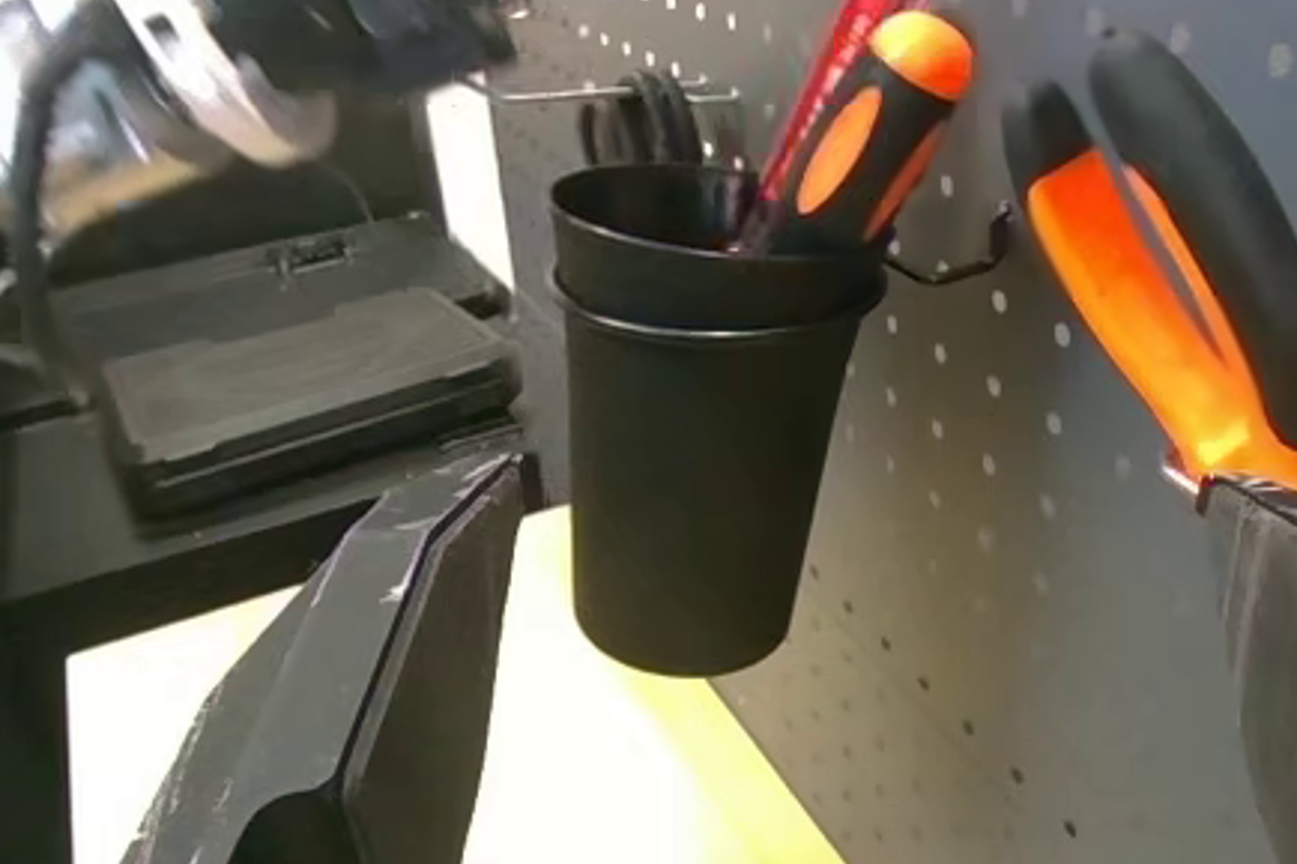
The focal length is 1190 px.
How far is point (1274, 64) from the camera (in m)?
0.213
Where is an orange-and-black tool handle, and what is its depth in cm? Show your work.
Pixel: (877, 139)
Edges: (817, 247), (940, 18)
Size in pixels = √((940 − 817)² + (247 − 18)²) = 260 px
Physical size ≈ 5.3 cm
Depth = focal length × physical size ÷ size in pixels = 1190 × 5.3 ÷ 260 = 24.3 cm
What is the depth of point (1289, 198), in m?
0.217
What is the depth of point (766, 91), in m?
0.382
